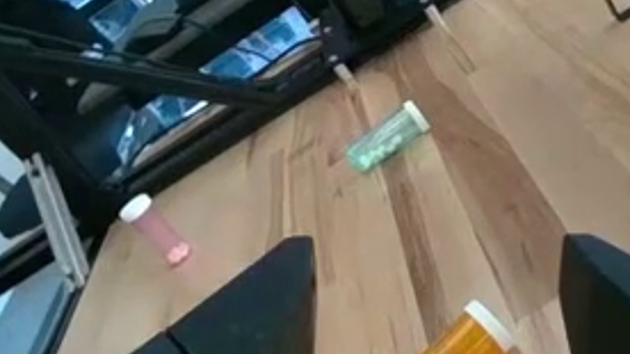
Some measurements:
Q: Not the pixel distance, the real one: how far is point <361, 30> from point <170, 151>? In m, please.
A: 0.253 m.
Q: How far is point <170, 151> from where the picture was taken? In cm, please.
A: 82.7 cm.
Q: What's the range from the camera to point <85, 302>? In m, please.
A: 0.681 m.
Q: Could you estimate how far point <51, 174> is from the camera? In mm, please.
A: 786 mm.
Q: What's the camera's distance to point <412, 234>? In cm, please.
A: 45.2 cm.
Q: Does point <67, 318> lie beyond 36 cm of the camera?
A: Yes.
